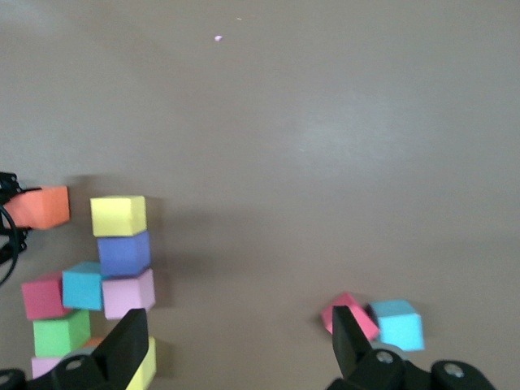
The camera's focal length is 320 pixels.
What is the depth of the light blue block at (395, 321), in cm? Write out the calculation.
Real span: about 7.3 cm
Edge pixels: (394, 300), (398, 346)
Span in the image = sqrt((398 - 394)^2 + (346 - 300)^2) = 46 px
Distance from the camera = focal length * real span / span in the image = 320 * 7.3 / 46 = 50.8 cm
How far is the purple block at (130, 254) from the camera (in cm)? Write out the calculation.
Real span: about 7.6 cm
Edge pixels: (100, 258), (149, 252)
Span in the image = sqrt((149 - 100)^2 + (258 - 252)^2) = 49 px
Distance from the camera = focal length * real span / span in the image = 320 * 7.6 / 49 = 49.6 cm
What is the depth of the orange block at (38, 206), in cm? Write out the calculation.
Real span: about 5.9 cm
Edge pixels: (34, 191), (45, 229)
Span in the image = sqrt((45 - 34)^2 + (229 - 191)^2) = 40 px
Distance from the camera = focal length * real span / span in the image = 320 * 5.9 / 40 = 47.2 cm
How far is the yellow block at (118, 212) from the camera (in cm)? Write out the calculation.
Real span: about 6.1 cm
Edge pixels: (118, 195), (119, 235)
Span in the image = sqrt((119 - 118)^2 + (235 - 195)^2) = 40 px
Distance from the camera = focal length * real span / span in the image = 320 * 6.1 / 40 = 48.8 cm
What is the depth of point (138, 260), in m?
0.496
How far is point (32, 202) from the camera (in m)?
0.469
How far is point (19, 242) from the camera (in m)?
0.494
